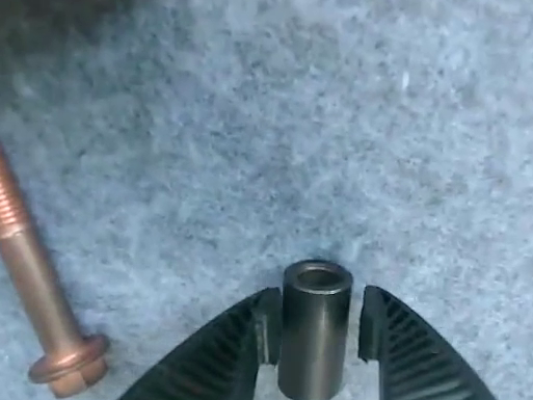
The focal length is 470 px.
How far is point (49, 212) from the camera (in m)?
0.122
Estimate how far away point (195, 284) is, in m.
0.128
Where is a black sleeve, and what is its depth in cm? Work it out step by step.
Pixel: (317, 342)
Endpoints: (282, 329), (346, 333)
Size in the image = √((346 − 282)² + (333 − 329)²) = 64 px
True size ≈ 1.5 cm
Depth = focal length × true size / size in the image = 470 × 1.5 / 64 = 11.0 cm
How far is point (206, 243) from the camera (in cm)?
12.5
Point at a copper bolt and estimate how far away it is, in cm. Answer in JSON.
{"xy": [37, 275], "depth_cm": 11.9}
